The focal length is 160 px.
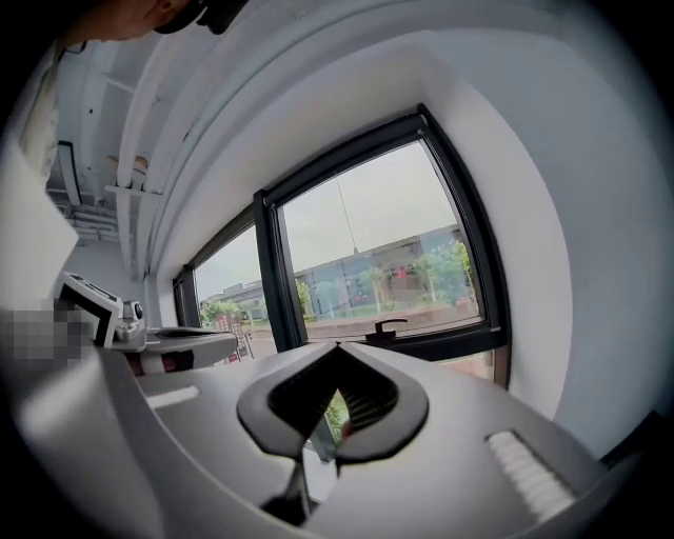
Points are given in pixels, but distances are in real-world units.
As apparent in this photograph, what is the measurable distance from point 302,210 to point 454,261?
71.6 centimetres

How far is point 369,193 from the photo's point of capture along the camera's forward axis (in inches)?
25.09

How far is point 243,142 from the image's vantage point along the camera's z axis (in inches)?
20.62

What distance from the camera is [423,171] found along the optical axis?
1.766 ft

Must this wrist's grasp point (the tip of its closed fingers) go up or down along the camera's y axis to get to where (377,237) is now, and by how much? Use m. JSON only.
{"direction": "up", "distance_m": 0.157}

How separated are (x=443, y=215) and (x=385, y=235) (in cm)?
23.3

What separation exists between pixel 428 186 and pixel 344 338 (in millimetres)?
720

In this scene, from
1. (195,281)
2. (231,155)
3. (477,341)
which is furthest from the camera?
(195,281)

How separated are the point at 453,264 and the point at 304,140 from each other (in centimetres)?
80.5

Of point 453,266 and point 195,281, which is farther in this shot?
point 195,281

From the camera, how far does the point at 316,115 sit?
0.498m

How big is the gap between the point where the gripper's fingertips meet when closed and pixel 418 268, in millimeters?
544

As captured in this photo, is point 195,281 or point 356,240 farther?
point 195,281

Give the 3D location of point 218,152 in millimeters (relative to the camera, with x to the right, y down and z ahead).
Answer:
(-528, -489, 515)

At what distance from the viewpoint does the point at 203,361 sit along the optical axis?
0.341 feet

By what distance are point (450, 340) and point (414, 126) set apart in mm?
819

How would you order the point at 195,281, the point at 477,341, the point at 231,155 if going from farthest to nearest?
the point at 195,281 > the point at 231,155 > the point at 477,341

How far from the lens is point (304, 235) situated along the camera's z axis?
2.544 ft

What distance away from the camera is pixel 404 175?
1.877 feet

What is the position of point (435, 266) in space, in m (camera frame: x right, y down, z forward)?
(0.353, 0.014, 0.529)

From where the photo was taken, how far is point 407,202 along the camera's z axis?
0.572 m

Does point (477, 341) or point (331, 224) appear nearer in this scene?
point (477, 341)

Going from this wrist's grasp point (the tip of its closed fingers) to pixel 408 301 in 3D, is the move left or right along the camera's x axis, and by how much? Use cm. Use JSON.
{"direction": "right", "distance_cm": 27.2}

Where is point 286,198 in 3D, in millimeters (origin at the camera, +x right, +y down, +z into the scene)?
(-279, -349, 801)

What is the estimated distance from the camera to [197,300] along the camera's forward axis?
56.35 inches

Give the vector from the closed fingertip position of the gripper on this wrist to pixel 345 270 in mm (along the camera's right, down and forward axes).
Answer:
(38, -24, 575)

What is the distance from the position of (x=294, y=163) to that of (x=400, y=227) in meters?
0.622
